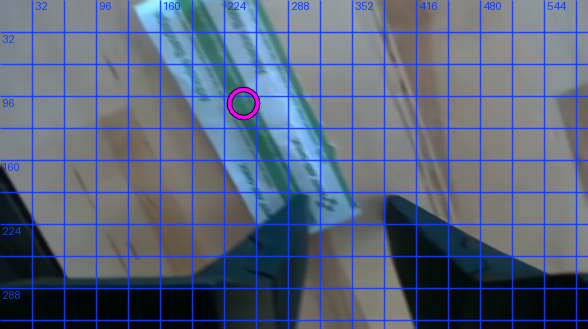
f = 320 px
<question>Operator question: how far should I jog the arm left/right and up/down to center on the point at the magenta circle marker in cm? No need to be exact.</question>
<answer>3 left; 3 up</answer>
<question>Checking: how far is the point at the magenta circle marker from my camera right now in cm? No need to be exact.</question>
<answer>11</answer>
